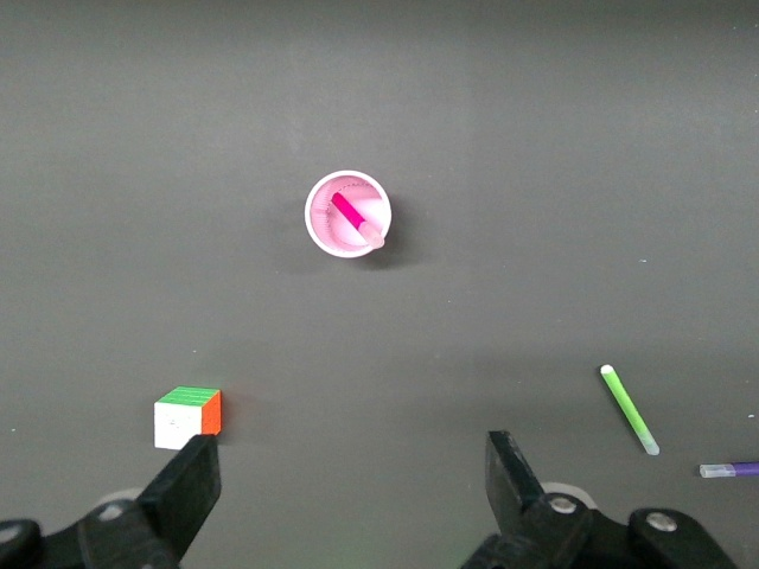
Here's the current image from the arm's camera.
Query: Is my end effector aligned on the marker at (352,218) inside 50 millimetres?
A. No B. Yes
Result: A.
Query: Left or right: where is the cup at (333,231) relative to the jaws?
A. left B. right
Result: A.
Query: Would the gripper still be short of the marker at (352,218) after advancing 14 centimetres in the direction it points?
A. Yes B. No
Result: A.
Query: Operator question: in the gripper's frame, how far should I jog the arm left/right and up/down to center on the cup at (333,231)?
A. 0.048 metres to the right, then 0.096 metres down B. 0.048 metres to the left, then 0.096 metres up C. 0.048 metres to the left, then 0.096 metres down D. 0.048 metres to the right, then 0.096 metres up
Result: B.
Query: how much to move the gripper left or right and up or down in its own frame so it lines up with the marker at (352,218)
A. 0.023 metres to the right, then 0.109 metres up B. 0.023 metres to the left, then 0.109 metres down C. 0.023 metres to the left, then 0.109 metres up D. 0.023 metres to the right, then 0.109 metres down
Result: C.
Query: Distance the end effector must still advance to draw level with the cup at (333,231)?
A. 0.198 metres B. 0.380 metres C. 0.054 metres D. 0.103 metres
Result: B.
